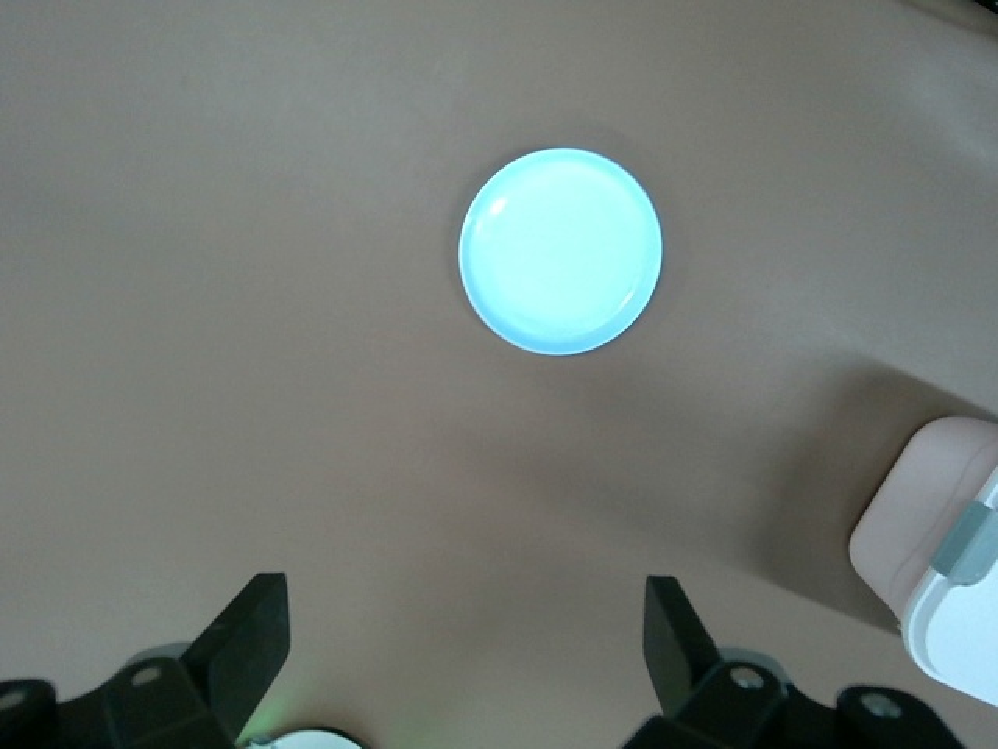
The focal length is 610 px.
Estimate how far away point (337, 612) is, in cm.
65.2
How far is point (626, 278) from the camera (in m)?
0.569
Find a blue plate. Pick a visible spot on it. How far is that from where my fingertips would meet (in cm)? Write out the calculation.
Where the fingertips would meet: at (466, 610), depth ≈ 16.4 cm
Blue plate: at (562, 248), depth ≈ 56.4 cm
Forward = object depth − fingertip depth = 56.4 − 16.4 = 40.0 cm
Right of the fingertips ≈ 6.4 cm
Down from the fingertips ≈ -18.6 cm
Straight-line distance = √(forward² + right² + down²) = √(40.0² + 6.4² + (-18.6)²) = 44.6 cm
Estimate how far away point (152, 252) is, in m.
0.567
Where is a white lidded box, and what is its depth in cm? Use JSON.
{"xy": [936, 564], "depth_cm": 48.8}
